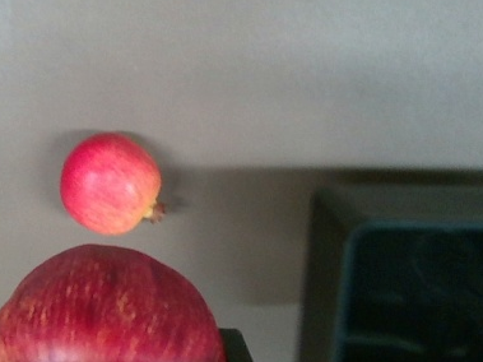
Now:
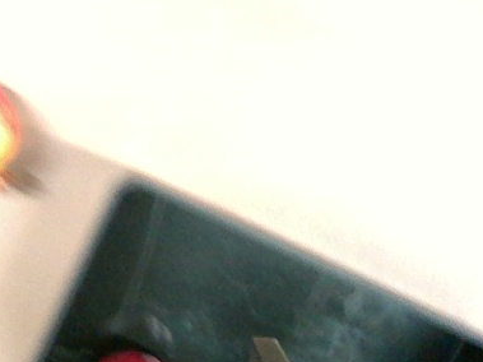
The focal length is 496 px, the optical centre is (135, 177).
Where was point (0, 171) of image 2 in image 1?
[155, 205]
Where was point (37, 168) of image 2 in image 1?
[177, 190]
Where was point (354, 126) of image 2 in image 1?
[442, 61]
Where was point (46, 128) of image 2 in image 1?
[174, 154]
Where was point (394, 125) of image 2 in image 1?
[478, 47]
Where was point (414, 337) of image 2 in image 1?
out of view
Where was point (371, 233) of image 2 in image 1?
[482, 147]
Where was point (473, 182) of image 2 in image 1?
out of view
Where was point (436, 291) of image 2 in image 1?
out of view
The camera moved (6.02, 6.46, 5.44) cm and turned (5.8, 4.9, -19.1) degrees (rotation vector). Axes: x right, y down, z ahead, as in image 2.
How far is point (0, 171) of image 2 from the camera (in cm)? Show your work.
Match in image 1: (155, 205)
Lens distortion: small
Corrected for the turn = (155, 205) rotated by (-5.8, -4.9, 19.1) degrees = (95, 253)
Shift in x = 95 − 0 = 95 px
Pixels from centre = 95 − 135 = -40 px
Depth = (focal length × move right − pixels from centre × move ahead) / shift = (496 × 6.02 − (-40) × 5.44) / 95 = (2985.92 − (-217.6)) / 95 = 3203.52 / 95 = 33.7 cm
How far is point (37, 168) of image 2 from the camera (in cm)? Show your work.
Match in image 1: (177, 190)
Lens distortion: small
Corrected for the turn = (177, 190) rotated by (-5.8, -4.9, 19.1) degrees = (120, 246)
Shift in x = 120 − 37 = 83 px
Pixels from centre = 120 − 135 = -15 px
Depth = (focal length × move right − pixels from centre × move ahead) / shift = (496 × 6.02 − (-15) × 5.44) / 83 = (2985.92 − (-81.6)) / 83 = 3067.52 / 83 = 37.0 cm
